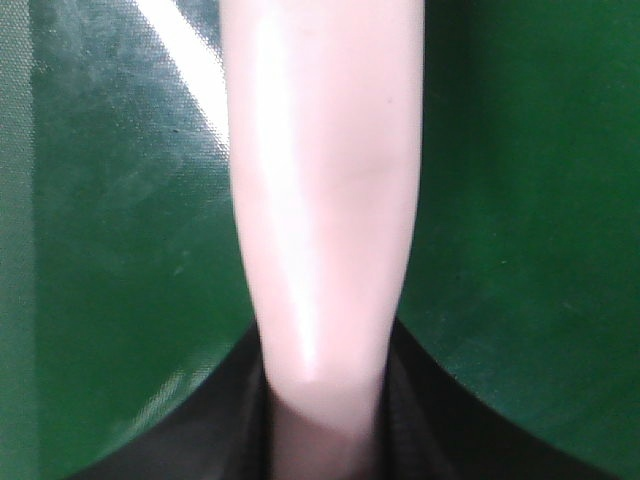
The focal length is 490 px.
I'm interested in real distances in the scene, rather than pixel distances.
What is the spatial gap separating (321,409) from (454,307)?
3.52 inches

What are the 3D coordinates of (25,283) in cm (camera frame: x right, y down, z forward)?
(-11.1, 2.2, 18.6)

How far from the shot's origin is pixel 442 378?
90 millimetres

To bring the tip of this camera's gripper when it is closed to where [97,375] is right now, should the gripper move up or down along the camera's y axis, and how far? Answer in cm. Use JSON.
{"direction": "down", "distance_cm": 2.8}

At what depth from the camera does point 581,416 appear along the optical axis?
6.93 inches

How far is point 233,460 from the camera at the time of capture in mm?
74

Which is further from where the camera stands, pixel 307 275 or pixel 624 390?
pixel 624 390

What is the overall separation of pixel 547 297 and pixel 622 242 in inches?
1.15

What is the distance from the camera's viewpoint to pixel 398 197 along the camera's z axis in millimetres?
96

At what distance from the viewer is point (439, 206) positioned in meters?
0.167

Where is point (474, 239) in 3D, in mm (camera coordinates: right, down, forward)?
(52, 5, 168)

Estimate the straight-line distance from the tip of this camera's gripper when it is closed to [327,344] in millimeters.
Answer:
24

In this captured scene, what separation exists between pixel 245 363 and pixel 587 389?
0.445 feet

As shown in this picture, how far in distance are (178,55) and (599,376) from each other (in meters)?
0.180

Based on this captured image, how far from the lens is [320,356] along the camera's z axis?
0.097 m

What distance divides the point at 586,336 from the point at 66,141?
192mm

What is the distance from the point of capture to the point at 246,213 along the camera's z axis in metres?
0.095

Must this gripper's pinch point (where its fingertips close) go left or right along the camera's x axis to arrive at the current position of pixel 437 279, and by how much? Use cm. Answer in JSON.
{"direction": "right", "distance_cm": 4.0}

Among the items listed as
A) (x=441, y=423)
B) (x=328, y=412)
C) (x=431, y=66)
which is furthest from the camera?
(x=431, y=66)

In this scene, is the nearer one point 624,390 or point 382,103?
point 382,103

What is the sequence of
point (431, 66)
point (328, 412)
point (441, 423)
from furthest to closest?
point (431, 66) > point (328, 412) > point (441, 423)

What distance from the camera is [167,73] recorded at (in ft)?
0.541

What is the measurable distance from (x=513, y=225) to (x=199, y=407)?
12.3 cm

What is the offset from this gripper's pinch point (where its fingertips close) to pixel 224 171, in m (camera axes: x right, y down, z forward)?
(-0.033, -0.048, 0.049)

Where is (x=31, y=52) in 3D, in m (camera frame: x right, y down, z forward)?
(-0.098, -0.058, 0.168)

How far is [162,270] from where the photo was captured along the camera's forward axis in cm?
18.0
